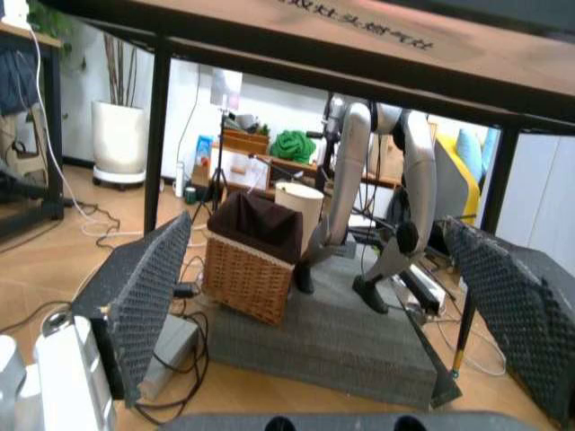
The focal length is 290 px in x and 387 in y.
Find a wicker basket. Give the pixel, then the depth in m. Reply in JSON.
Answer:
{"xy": [252, 259], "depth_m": 0.970}

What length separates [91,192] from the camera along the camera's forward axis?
6.968ft

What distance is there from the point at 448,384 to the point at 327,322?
44.0 cm

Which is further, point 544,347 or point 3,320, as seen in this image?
point 3,320

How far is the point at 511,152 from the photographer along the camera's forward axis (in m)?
0.91

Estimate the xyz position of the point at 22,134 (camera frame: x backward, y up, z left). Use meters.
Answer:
(-1.973, 0.417, 1.831)

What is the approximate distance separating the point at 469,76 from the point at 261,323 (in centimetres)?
79.4

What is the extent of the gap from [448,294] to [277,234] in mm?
1161

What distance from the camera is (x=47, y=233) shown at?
4.868ft

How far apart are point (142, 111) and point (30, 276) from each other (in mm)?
1376

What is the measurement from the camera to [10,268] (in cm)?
119.3

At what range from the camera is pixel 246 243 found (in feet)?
3.15

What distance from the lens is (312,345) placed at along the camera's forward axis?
96.1 cm

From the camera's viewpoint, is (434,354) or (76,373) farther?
(434,354)

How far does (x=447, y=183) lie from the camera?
7.223 feet

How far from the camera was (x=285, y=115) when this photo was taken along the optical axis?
254.4 cm

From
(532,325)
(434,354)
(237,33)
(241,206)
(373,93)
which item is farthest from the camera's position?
(241,206)

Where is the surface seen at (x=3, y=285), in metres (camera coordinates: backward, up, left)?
(-1.102, -0.204, 1.096)
